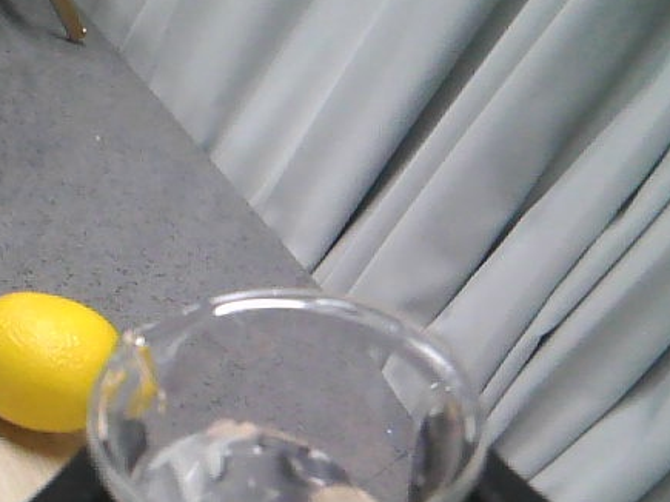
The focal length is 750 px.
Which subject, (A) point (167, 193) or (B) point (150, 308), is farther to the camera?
(A) point (167, 193)

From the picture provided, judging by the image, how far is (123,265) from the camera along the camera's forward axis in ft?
1.845

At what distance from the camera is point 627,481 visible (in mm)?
565

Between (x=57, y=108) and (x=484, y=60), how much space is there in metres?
0.383

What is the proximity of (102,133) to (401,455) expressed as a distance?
2.120 ft

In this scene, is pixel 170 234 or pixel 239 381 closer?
pixel 239 381

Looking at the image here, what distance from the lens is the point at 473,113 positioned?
0.622m

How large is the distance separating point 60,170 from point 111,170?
5.6cm

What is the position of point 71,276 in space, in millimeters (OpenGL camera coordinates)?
(-183, -18, -515)

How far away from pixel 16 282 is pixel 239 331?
41.6cm

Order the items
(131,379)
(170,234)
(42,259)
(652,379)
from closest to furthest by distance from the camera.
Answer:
1. (131,379)
2. (42,259)
3. (652,379)
4. (170,234)

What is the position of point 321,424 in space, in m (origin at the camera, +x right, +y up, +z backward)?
(-0.002, -0.027, -0.118)

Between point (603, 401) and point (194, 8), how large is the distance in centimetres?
55.2

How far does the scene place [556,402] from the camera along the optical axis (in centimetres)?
60.4

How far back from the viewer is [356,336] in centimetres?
11.0

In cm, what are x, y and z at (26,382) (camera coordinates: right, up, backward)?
(-14.1, -6.0, -33.7)

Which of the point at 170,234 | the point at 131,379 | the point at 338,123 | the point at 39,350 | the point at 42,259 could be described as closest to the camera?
the point at 131,379

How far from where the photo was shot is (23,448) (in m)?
0.362

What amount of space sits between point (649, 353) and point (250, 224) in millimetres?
370

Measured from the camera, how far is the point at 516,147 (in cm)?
61.4

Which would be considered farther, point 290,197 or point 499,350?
point 290,197

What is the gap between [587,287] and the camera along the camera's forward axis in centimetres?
57.3

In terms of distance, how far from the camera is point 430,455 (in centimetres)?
10.6
